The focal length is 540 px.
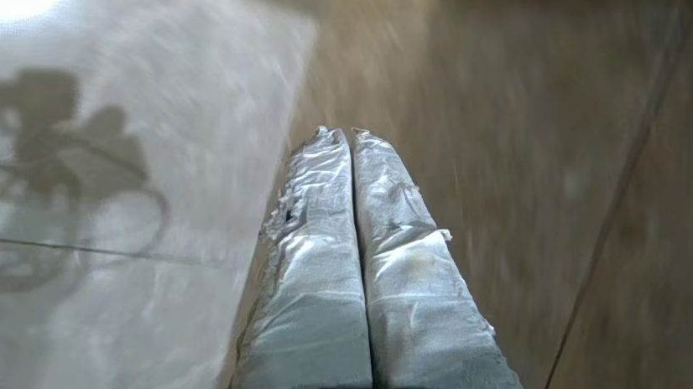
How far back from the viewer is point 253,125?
65.9cm

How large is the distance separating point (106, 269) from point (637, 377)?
0.533 meters

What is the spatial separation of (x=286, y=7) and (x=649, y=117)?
43.1 centimetres

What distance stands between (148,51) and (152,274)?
266 millimetres

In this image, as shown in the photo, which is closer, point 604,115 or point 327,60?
point 604,115

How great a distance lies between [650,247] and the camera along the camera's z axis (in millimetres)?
322

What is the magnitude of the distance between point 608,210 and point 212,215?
461mm

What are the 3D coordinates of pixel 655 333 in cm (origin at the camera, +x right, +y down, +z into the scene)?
(17.2, 7.7, 31.9)

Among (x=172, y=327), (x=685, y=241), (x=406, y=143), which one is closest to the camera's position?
(x=685, y=241)

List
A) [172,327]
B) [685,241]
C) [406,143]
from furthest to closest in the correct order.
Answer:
[172,327]
[406,143]
[685,241]

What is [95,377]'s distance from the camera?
0.648m

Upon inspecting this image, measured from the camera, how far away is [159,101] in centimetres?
59.0

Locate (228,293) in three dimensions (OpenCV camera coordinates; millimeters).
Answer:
(-158, 130, 713)

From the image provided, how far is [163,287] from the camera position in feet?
2.164

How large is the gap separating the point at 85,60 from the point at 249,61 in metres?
0.182

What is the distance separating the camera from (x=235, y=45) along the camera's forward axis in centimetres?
61.5

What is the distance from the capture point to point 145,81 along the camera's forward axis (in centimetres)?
57.5

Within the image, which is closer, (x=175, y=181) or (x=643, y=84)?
(x=643, y=84)

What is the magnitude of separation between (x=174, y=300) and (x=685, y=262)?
1.803ft

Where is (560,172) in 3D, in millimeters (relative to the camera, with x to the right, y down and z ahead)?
(139, -15, 370)

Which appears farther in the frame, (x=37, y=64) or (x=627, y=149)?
(x=37, y=64)

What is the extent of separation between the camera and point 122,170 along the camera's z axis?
1.947 feet

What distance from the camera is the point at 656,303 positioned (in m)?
0.319
